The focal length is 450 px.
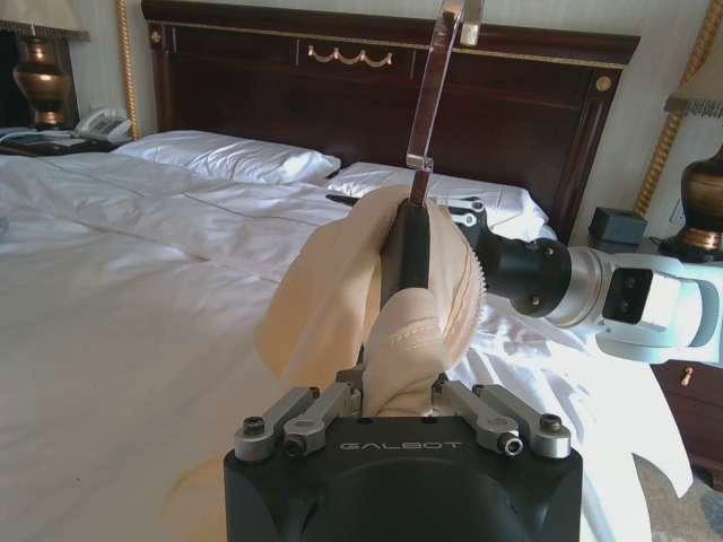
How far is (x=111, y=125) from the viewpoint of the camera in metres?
2.033

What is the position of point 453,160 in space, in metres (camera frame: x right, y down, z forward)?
(0.346, -0.450, 1.724)

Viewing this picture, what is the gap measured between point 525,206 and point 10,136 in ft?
6.921

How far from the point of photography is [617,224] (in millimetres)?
1397

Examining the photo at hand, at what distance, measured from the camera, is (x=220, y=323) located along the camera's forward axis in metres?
0.728

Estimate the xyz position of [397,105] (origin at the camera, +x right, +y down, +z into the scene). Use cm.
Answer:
(12.7, -66.4, 171.8)

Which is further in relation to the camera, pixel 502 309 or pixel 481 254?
pixel 502 309

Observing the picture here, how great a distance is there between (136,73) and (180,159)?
0.808 m

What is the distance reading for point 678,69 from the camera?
140.3 centimetres

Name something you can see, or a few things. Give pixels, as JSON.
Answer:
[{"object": "fabric", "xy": [401, 340]}]

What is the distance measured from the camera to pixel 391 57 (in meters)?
1.656

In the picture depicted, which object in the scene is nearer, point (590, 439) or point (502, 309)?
point (590, 439)

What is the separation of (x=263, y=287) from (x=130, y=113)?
1.874 meters

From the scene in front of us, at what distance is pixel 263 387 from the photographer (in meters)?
0.603

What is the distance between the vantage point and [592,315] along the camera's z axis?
1.189 feet

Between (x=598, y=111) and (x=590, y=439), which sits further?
(x=598, y=111)

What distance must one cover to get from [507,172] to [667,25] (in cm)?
63.2

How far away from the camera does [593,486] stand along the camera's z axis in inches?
20.16
